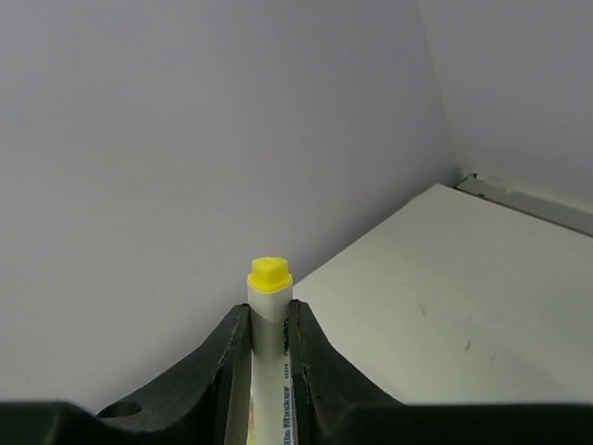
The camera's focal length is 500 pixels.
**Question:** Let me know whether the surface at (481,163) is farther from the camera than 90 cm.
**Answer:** No.

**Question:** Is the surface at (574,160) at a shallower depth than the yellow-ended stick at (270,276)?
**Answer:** No.

